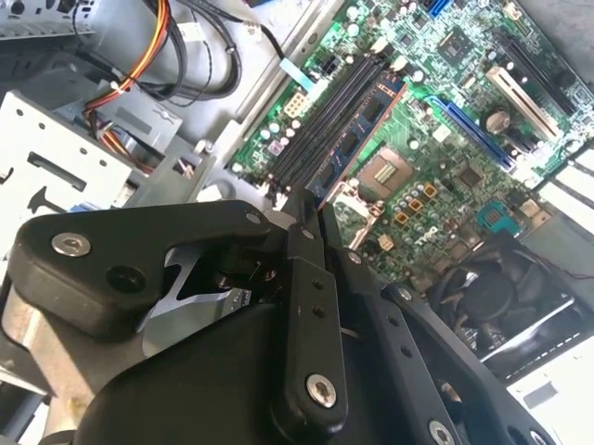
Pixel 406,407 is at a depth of 65 mm.
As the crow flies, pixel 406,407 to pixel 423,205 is 314 mm.
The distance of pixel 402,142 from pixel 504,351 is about 185 mm.
